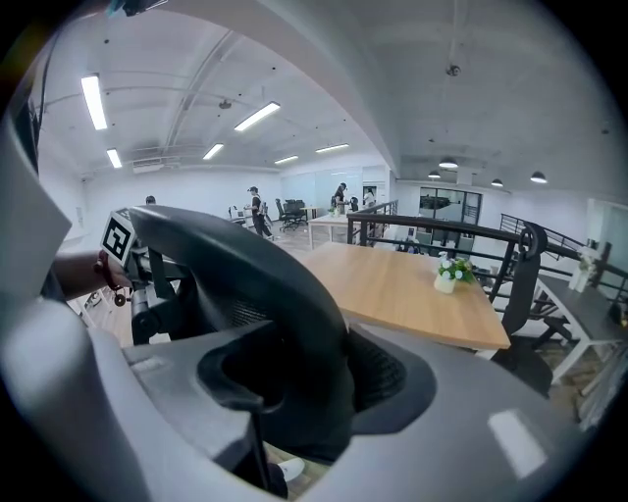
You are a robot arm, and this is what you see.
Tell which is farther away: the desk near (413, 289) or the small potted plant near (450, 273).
the desk
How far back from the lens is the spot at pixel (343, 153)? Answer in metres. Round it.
5.10 m
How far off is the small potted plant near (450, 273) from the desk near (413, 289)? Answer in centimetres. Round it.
20 cm
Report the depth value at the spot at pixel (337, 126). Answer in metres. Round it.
4.17 m
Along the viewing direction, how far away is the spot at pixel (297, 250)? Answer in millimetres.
3603 mm
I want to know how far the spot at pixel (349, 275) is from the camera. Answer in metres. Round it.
0.84 m
